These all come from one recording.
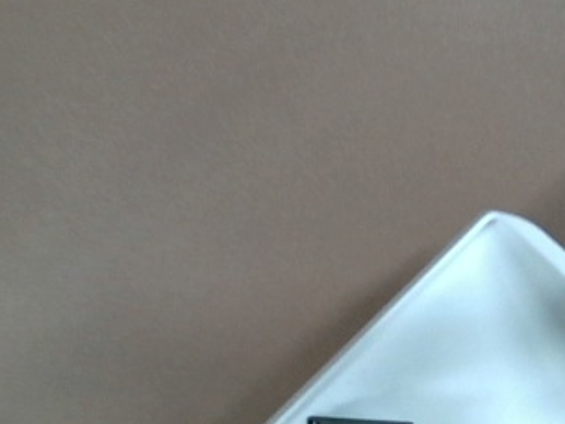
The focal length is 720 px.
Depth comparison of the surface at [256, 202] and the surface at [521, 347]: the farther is the surface at [256, 202].
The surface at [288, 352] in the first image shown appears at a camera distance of 29.1 centimetres.
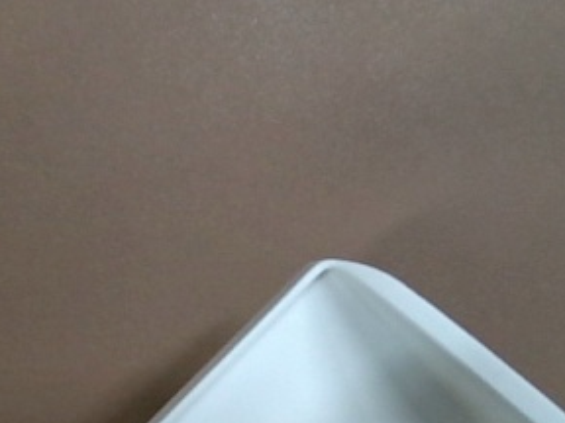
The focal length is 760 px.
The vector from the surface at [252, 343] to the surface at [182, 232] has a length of 5.7 centimetres.
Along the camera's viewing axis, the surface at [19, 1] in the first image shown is 29.0 centimetres out.
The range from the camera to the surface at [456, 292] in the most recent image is 24.7 centimetres.
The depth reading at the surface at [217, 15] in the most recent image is 23.4 centimetres.
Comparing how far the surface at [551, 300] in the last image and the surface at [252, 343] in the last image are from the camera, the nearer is the surface at [252, 343] in the last image.
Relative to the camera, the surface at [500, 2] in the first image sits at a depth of 26.5 centimetres.
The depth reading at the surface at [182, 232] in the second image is 23.2 centimetres.
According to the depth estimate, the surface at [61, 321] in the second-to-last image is 30.2 centimetres from the camera.
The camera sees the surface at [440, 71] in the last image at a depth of 24.6 centimetres.
